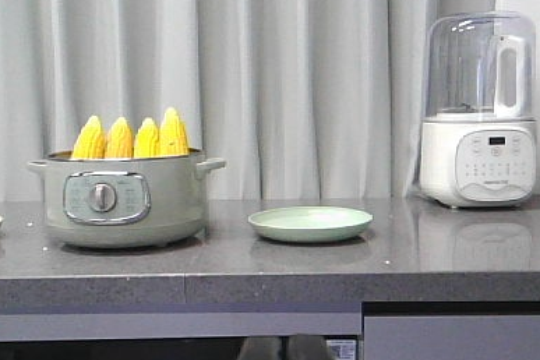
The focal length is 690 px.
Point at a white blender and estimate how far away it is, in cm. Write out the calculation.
Location: (477, 110)
Edges: (474, 14), (474, 207)
Size in the image = 207 − 14 = 193 px
Actual size ≈ 36.0 cm
Distance from the camera = focal length × actual size / size in the image = 690 × 36.0 / 193 = 128.7 cm
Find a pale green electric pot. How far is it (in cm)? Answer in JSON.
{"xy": [122, 200], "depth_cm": 95.8}
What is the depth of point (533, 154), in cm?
128.9
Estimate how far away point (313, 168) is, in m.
1.482
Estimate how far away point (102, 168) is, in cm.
95.9
